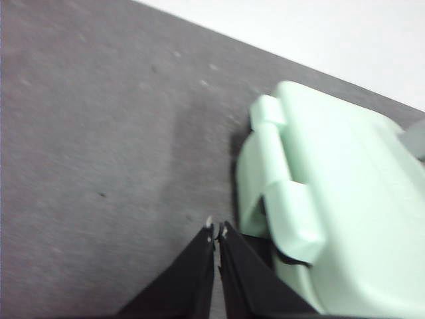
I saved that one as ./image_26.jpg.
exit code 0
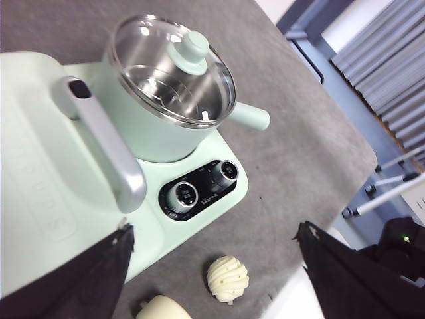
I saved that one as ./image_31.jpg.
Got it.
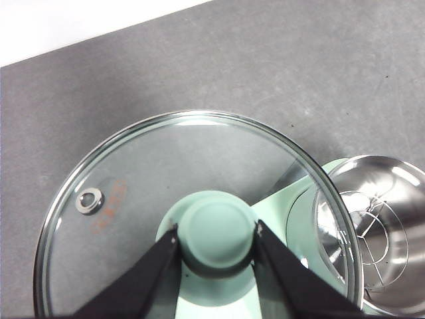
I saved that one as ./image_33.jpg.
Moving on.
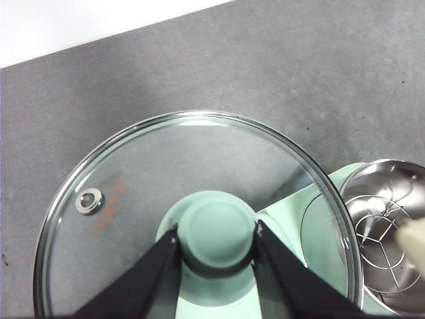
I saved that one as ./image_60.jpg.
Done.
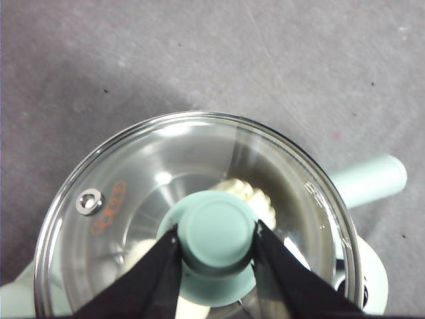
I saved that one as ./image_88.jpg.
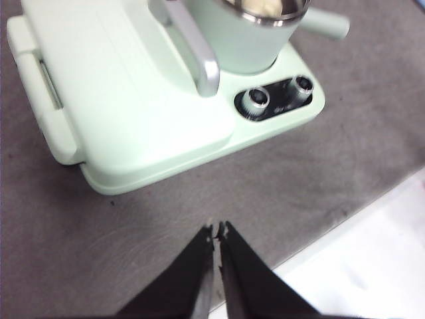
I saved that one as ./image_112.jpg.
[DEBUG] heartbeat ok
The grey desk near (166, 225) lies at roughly 35.6 centimetres from the camera.
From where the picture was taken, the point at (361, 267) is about 41.0 centimetres away.
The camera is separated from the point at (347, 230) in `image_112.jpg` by 43.0 centimetres.
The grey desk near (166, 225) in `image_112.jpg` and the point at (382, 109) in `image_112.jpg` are 46.5 centimetres apart.
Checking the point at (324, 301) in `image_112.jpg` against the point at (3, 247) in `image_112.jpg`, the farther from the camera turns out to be the point at (324, 301) in `image_112.jpg`.
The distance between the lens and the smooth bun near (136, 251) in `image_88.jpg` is 17.8 centimetres.
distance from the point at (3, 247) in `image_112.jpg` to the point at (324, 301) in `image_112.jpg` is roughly 36.2 centimetres
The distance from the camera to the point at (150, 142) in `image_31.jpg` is 33.7 centimetres.
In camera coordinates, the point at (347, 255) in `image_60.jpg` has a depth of 15.1 centimetres.
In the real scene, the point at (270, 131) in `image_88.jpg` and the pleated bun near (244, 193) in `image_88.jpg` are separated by 4.1 centimetres, point to point.
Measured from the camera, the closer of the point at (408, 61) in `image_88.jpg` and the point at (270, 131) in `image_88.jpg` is the point at (270, 131) in `image_88.jpg`.
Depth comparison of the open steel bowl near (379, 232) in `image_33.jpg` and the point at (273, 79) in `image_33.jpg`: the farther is the point at (273, 79) in `image_33.jpg`.
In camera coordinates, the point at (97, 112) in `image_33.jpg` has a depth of 45.4 centimetres.
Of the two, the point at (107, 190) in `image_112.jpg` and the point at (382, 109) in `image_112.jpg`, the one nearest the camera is the point at (107, 190) in `image_112.jpg`.
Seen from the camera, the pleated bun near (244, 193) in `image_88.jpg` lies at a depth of 18.5 centimetres.
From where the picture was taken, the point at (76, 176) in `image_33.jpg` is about 15.1 centimetres away.
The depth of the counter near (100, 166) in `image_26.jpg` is 26.5 centimetres.
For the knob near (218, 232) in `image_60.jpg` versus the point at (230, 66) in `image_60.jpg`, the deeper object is the point at (230, 66) in `image_60.jpg`.
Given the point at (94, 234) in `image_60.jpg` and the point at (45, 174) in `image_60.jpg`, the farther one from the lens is the point at (45, 174) in `image_60.jpg`.
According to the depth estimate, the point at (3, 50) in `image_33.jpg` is 43.9 centimetres from the camera.
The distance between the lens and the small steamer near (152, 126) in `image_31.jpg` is 31.5 centimetres.
